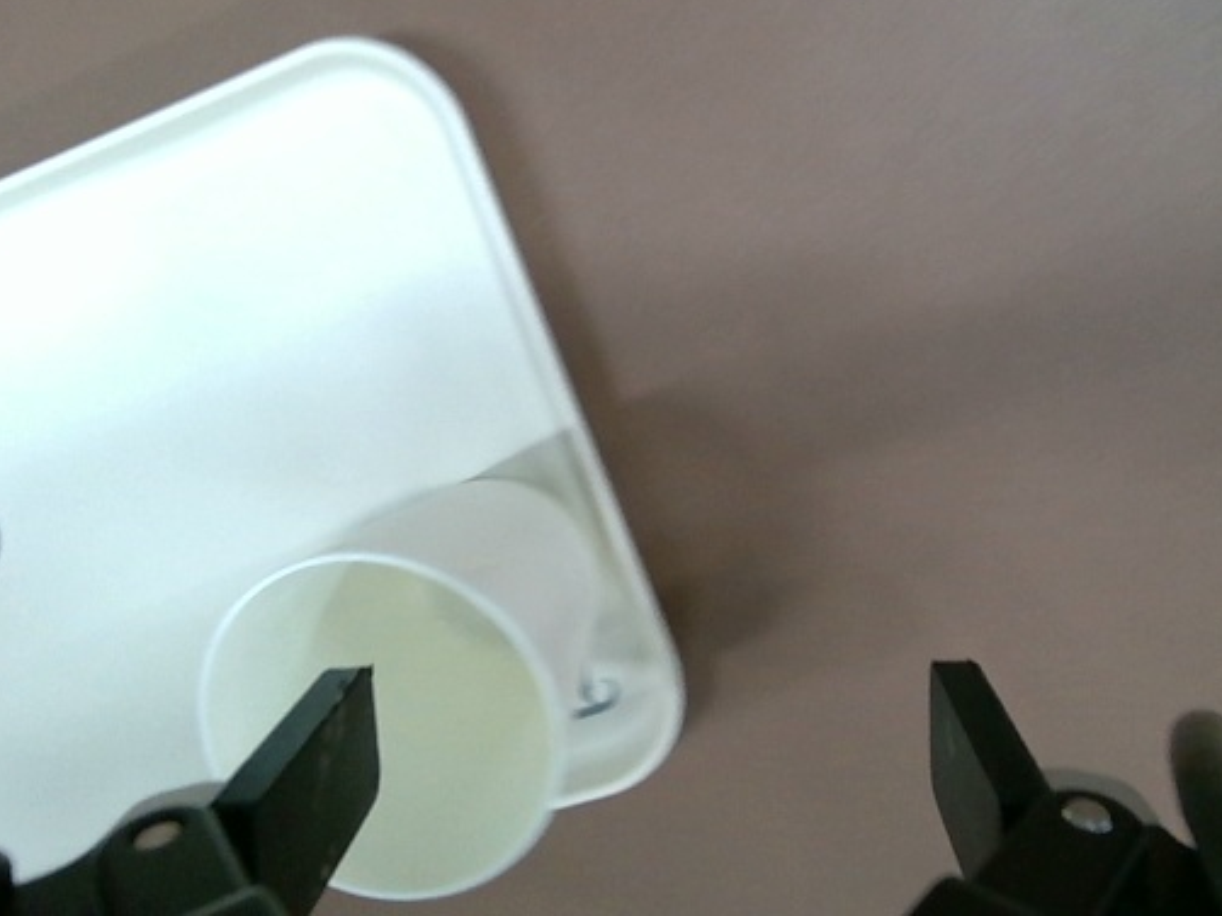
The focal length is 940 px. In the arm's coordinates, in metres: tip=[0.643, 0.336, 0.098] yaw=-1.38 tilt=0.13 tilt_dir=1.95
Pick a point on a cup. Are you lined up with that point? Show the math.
Cup: pixel (491, 562)
Going straight down, the gripper lands at: (720, 499)
Error right in the picture ≈ -0.044 m
Error up in the picture ≈ 0.002 m
Picture right, in the arm's axes = (cos(yaw), sin(yaw)) = (cos(-1.38), sin(-1.38)) = (0.190, -0.982)
Picture up, in the arm's axes = (-sin(yaw), cos(yaw)) = (0.982, 0.190)
Move = error right × picture right + error up × picture up = -0.044 × (0.190, -0.982) + 0.002 × (0.982, 0.190) = (-0.006, 0.044) m
New position = tip + move = (0.643, 0.336) + (-0.006, 0.044) = (0.637, 0.380) m
Distance to move = √((-0.006)² + 0.044²) = 0.044 m
Lined up (within 0.02 m)? 0.044 ≥ 0.02, so no
